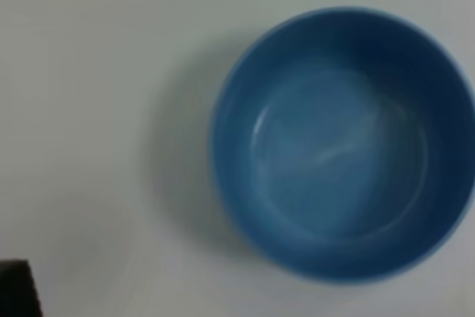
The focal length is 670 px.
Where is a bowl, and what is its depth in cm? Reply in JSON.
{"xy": [346, 140], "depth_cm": 33.3}
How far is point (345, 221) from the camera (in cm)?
32.5
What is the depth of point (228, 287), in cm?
32.2
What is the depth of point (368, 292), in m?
0.319
